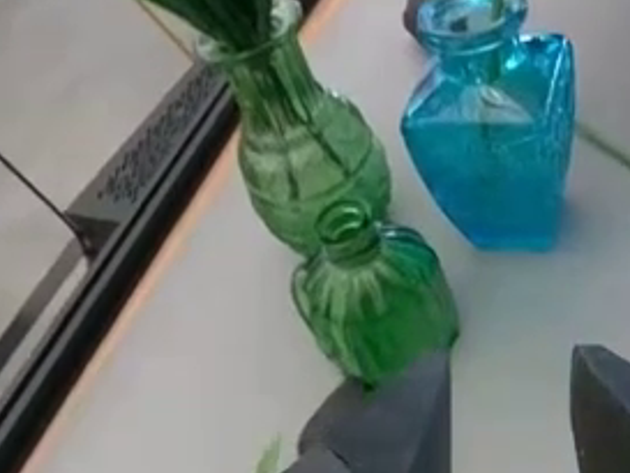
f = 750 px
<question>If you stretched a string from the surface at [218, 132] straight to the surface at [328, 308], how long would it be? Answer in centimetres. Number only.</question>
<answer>24.1</answer>
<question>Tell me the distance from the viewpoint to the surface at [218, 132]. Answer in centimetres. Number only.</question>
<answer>53.4</answer>
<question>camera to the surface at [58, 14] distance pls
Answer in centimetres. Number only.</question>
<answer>326.3</answer>
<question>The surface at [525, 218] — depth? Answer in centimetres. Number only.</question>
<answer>35.3</answer>
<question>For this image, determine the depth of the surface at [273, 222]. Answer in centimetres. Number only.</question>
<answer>38.6</answer>
